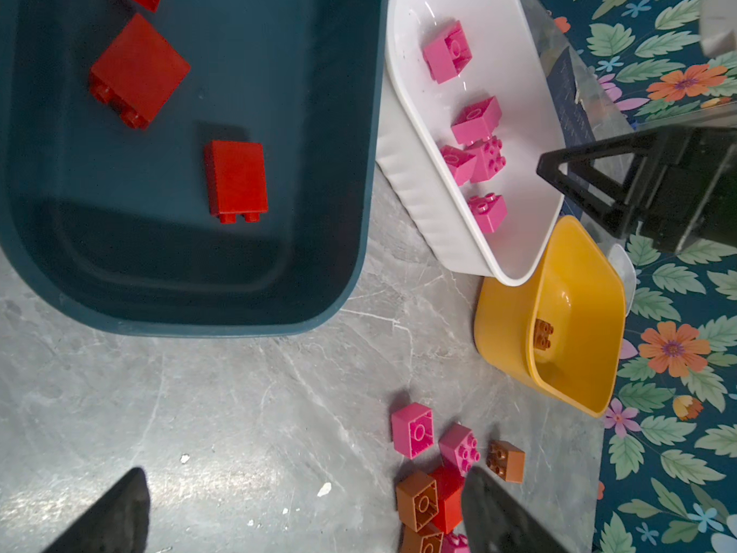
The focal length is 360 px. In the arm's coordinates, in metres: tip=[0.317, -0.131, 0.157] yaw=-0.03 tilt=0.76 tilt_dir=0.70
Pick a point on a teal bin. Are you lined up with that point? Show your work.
Teal bin: pixel (177, 270)
Where the gripper would land, going straight down: (174, 375)
Gap right in the image ≈ 0.000 m
Gap up in the image ≈ 0.057 m
Image right, in the arm's axes = (cos(yaw), sin(yaw)) = (cos(-0.03), sin(-0.03)) = (1.000, -0.030)
Image up, in the arm's axes = (-sin(yaw), cos(yaw)) = (0.030, 1.000)
Move = gap right * image right + gap up * image up = 0.000 * (1.000, -0.030) + 0.057 * (0.030, 1.000) = (0.002, 0.057) m
Goal = tip + move = (0.317, -0.131) + (0.002, 0.057) = (0.319, -0.074) m
Distance to move = sqrt(0.002^2 + 0.057^2) = 0.057 m
Lined up (within 0.02 m)? 0.057 >= 0.02, so no
